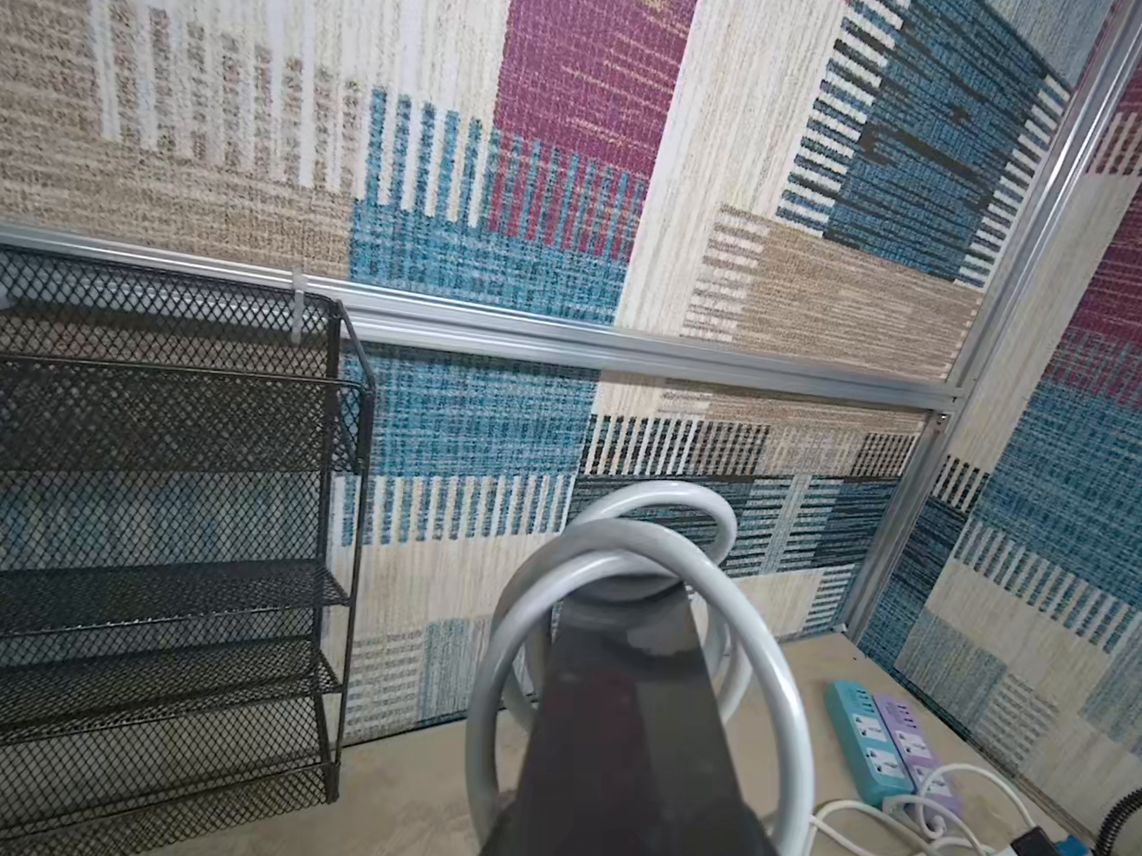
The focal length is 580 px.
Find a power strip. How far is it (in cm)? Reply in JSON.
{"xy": [861, 734], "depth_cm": 68.6}
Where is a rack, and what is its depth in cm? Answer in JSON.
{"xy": [111, 734], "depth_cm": 39.3}
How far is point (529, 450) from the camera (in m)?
0.505
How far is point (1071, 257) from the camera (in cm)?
69.9
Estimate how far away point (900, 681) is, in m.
0.898
